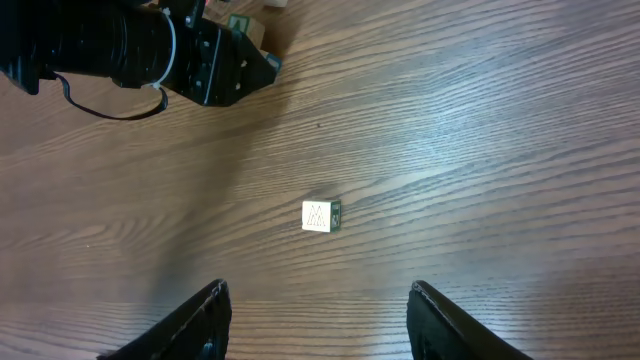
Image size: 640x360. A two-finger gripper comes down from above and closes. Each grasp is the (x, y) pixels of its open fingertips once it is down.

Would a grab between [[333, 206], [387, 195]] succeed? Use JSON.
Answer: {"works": false, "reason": "finger_hits_object"}

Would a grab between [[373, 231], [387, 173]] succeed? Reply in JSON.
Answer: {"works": false, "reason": "misses"}

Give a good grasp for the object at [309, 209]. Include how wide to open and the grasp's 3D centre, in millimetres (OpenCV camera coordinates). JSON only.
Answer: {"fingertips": [[299, 186], [353, 242]], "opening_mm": 83, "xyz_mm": [9, 37, 343]}

